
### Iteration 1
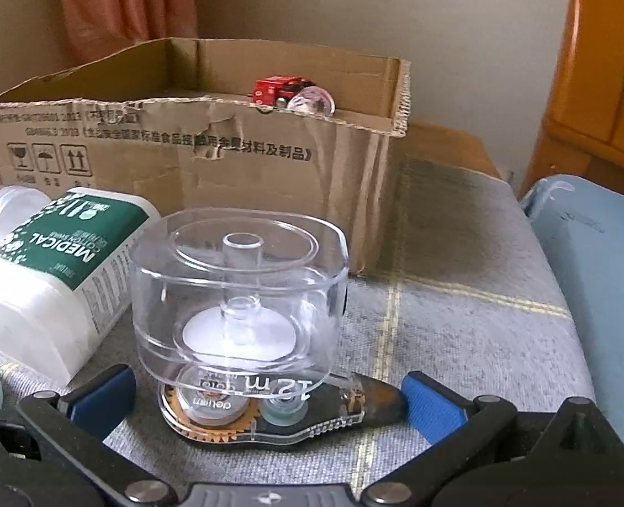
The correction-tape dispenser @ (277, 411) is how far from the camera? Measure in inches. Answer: 4.6
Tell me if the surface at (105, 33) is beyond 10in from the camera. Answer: Yes.
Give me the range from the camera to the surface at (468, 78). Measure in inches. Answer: 29.8

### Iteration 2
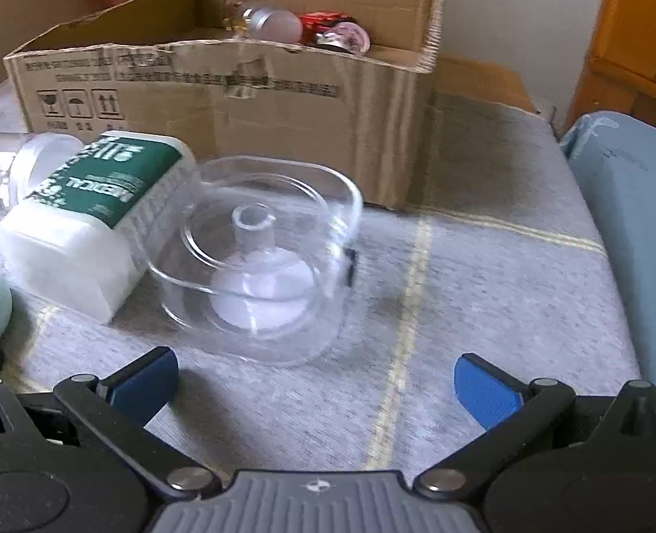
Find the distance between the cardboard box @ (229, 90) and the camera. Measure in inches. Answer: 7.0
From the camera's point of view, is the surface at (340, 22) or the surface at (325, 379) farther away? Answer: surface at (340, 22)

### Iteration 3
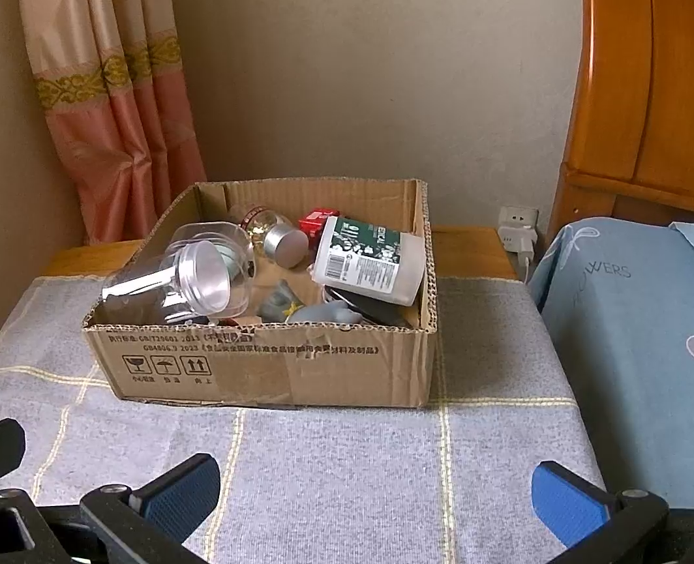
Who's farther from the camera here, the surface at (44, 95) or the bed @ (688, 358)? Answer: surface at (44, 95)
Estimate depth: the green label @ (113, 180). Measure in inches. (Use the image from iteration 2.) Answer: 6.1
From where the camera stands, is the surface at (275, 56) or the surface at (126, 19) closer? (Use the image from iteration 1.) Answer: surface at (275, 56)
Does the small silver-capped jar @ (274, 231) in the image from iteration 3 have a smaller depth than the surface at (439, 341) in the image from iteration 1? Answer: No.
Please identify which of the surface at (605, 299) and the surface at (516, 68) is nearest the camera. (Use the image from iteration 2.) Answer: surface at (605, 299)
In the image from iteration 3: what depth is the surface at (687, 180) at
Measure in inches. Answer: 27.1
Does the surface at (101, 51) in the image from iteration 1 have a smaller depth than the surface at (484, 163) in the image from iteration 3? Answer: Yes.
